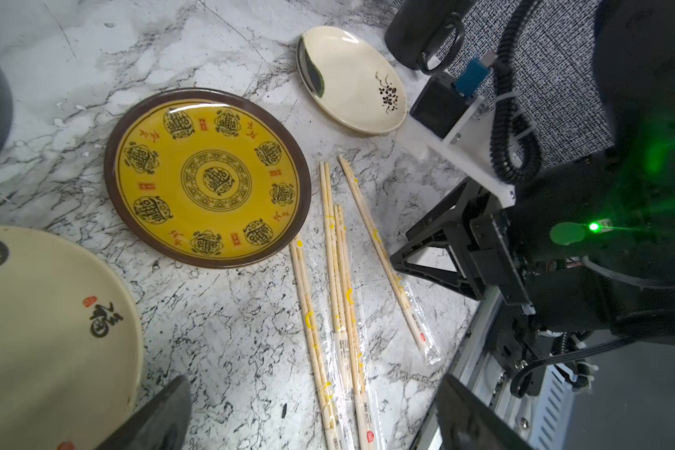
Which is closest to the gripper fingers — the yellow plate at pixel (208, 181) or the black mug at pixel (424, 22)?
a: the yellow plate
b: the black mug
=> a
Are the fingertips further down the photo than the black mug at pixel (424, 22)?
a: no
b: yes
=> b
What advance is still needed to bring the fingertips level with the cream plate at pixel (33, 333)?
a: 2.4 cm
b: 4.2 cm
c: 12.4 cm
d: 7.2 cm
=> b
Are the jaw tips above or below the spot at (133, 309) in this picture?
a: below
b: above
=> a
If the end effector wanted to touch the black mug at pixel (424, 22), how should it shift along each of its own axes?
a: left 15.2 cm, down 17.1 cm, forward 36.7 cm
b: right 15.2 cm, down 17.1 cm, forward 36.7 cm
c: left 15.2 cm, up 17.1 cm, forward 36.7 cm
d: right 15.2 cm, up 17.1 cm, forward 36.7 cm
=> d
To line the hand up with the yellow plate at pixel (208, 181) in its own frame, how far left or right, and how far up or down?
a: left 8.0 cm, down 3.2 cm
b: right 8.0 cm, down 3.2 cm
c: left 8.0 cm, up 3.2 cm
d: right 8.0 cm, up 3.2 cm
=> c
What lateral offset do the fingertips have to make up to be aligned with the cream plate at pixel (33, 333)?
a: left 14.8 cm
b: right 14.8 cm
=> a
